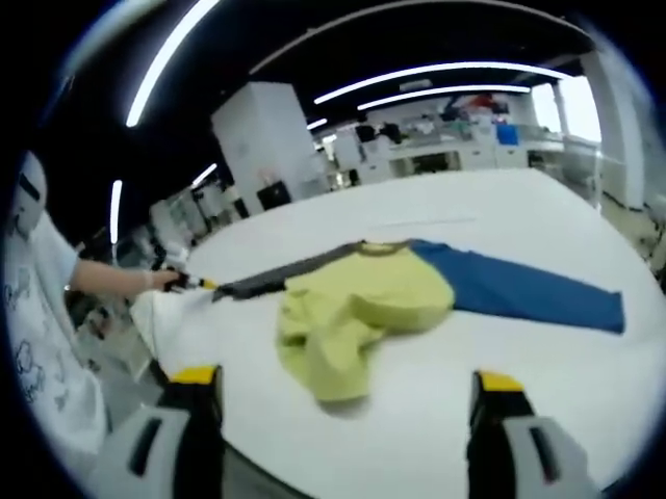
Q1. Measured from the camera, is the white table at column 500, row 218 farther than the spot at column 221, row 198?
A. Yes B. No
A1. B

